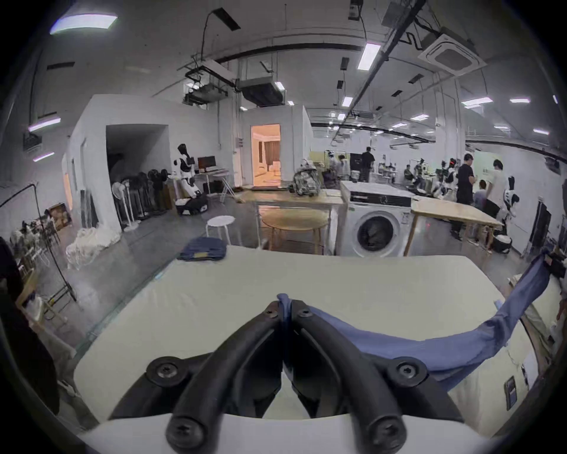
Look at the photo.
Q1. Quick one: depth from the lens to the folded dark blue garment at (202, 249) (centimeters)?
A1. The range from the camera to the folded dark blue garment at (202, 249) is 89.6cm.

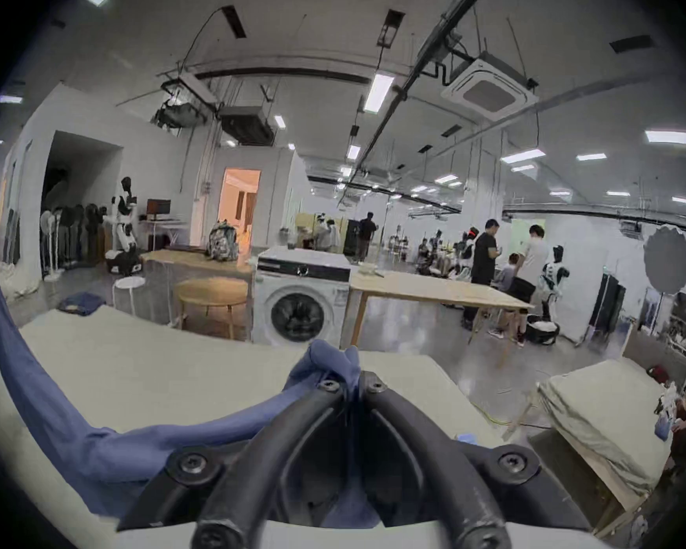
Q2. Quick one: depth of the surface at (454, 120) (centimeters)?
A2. The range from the camera to the surface at (454, 120) is 535.0cm.

